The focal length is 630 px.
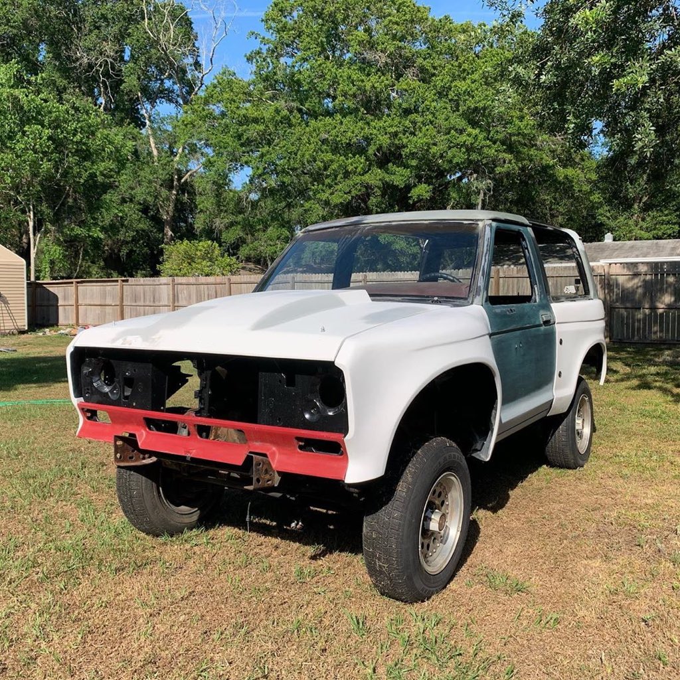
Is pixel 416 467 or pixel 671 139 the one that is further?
pixel 671 139

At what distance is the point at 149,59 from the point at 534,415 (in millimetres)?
43727

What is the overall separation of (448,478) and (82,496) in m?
3.03

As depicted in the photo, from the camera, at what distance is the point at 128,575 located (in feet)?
11.7

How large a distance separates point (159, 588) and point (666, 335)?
14987 millimetres

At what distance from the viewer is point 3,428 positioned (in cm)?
718

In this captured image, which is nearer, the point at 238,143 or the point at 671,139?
the point at 671,139

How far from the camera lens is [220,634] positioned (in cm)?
296

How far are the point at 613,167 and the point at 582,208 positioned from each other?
20.1 meters

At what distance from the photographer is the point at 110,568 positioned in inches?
144

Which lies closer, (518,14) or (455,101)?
(518,14)

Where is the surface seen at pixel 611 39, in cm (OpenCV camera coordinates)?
(359, -398, 836)

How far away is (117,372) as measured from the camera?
3273mm

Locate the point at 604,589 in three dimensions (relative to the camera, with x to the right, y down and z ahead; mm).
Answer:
(1412, 1330, 3367)

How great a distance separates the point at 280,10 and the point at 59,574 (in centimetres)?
3063

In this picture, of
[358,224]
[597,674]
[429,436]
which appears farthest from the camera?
[358,224]

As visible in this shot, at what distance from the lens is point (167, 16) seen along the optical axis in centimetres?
3875

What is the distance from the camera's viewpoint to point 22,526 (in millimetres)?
4289

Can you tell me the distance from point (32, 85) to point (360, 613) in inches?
1317

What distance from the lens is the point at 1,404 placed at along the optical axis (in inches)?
337

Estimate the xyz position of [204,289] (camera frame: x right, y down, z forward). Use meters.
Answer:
(-4.51, -1.69, 21.06)

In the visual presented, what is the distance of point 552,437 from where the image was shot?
5312 millimetres

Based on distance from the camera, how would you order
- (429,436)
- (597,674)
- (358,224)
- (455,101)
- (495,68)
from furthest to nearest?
(455,101) → (495,68) → (358,224) → (429,436) → (597,674)
